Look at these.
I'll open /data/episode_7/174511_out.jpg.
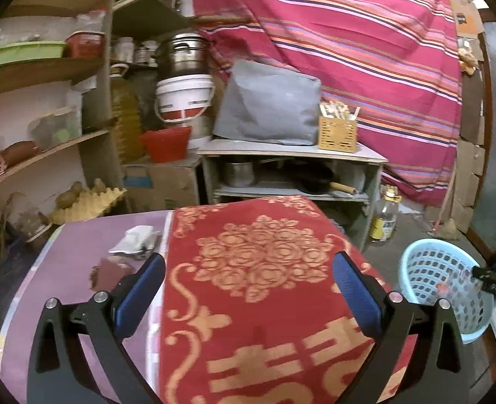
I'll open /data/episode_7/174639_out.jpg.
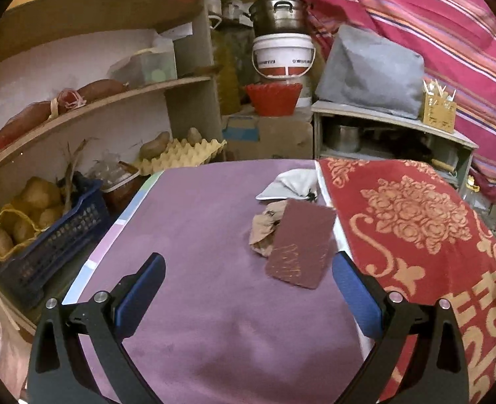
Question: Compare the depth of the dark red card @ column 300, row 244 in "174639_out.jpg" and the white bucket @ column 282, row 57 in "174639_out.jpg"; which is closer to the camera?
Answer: dark red card

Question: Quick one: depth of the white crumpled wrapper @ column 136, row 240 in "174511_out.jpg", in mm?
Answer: 328

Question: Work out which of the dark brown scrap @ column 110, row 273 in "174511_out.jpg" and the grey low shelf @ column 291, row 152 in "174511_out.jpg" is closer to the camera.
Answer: dark brown scrap

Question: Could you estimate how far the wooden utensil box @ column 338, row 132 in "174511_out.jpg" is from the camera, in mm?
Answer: 701

